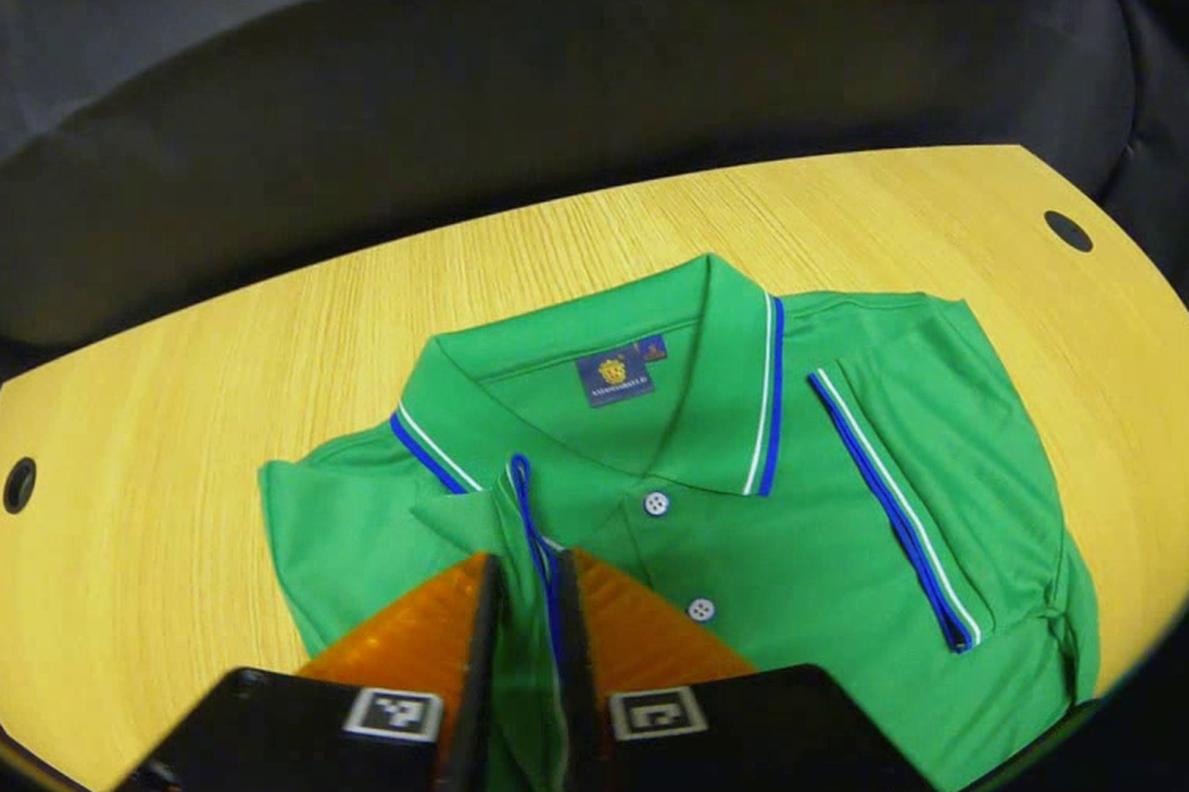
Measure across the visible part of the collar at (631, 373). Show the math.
True size: about 15.3 cm
Opposite edges: (412, 372), (781, 375)
Size in the image = sqrt((781 - 412)^2 + (375 - 372)^2) = 369 px
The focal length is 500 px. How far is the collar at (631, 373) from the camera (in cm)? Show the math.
Depth = focal length * true size / size in the image = 500 * 15.3 / 369 = 20.7 cm
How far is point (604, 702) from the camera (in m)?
0.06
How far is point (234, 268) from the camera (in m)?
0.29
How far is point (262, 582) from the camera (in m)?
0.16
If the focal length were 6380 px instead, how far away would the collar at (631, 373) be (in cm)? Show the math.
Depth = focal length * true size / size in the image = 6380 * 15.3 / 369 = 264.5 cm
